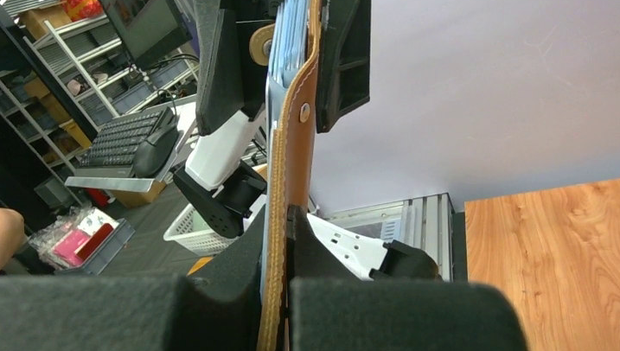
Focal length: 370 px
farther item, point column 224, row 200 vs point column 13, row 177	point column 13, row 177
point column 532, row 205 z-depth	638 mm
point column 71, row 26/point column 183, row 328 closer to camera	point column 183, row 328
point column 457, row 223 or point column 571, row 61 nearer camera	point column 571, row 61
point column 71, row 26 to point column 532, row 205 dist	4521 mm
